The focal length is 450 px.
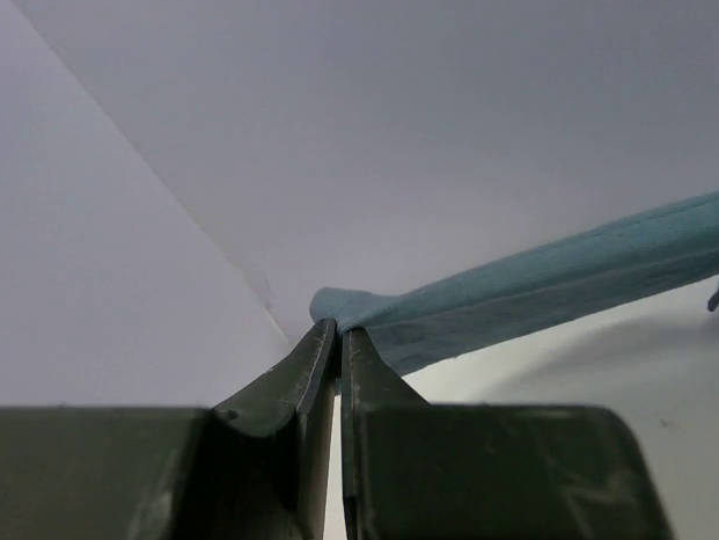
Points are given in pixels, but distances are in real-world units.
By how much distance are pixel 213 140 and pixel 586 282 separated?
520 millimetres

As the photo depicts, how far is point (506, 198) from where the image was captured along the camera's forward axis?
0.669m

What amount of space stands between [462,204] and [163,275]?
0.422m

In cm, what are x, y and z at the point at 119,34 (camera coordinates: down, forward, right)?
(-24.7, 47.3, -25.2)

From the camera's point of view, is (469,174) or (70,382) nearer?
(70,382)

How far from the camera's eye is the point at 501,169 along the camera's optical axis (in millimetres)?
632

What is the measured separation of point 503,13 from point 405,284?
43.1cm

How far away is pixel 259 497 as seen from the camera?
0.049 meters

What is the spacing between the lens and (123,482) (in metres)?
0.031

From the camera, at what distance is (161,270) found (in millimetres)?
542

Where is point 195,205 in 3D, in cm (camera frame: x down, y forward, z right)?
(-9.0, 63.1, -22.9)

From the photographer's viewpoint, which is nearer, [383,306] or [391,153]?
[383,306]

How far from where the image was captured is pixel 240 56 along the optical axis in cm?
49.7

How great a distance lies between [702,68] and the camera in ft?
1.801

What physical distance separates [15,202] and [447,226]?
534 mm

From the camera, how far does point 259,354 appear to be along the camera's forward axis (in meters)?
0.735

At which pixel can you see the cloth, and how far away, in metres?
(536, 287), 0.142 metres

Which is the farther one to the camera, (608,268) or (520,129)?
(520,129)
